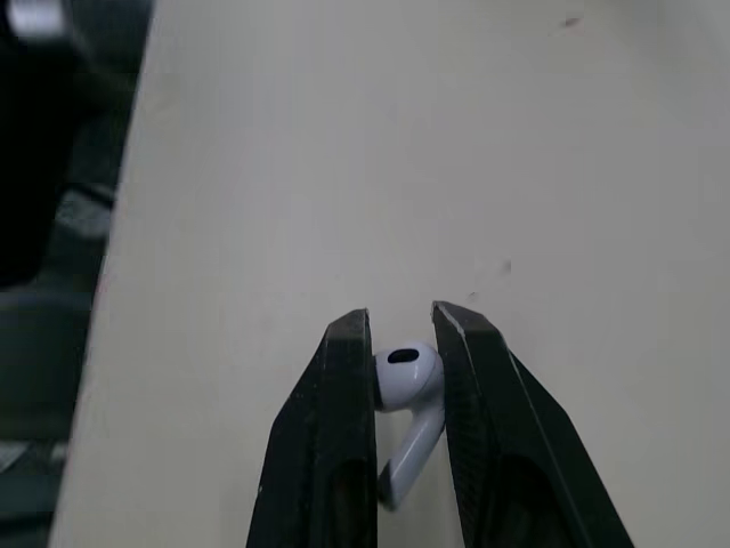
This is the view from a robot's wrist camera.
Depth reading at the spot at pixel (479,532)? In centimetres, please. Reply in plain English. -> The spot at pixel (479,532) sits about 6.7 cm away.
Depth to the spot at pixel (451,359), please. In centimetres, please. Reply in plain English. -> The camera is 8.1 cm from the spot at pixel (451,359).
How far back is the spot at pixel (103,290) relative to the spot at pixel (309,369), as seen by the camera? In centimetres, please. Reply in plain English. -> It's 8.0 cm deeper.
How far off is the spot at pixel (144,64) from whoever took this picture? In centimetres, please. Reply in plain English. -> Depth: 19.5 cm.
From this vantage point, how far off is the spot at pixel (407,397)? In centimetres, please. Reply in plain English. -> The depth is 8.2 cm.
